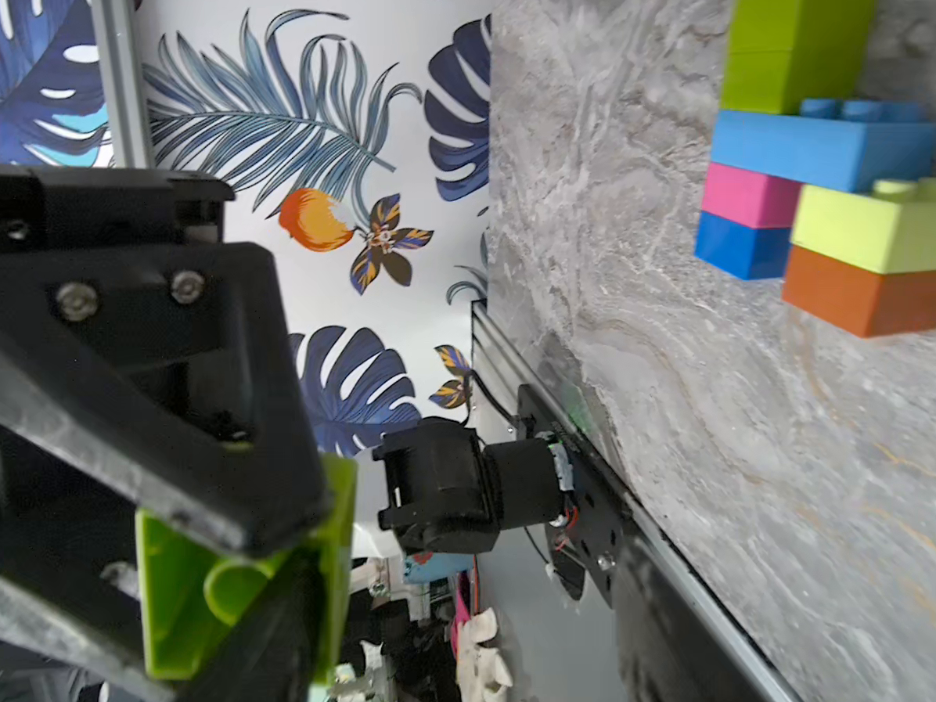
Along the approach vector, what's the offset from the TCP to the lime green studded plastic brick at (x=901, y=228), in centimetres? Around 7.7 cm
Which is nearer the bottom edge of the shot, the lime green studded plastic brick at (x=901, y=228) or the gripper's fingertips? The gripper's fingertips
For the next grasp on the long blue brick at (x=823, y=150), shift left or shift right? Right
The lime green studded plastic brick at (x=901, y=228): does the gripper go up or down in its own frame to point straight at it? Up
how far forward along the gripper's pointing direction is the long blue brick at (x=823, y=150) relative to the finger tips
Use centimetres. Around 10.5 cm
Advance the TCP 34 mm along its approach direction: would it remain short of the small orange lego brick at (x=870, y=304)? Yes
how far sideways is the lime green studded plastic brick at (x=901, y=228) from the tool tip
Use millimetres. 121 mm right
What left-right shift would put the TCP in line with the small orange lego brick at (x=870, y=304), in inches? 4.6 in right
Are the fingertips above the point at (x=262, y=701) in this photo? Yes
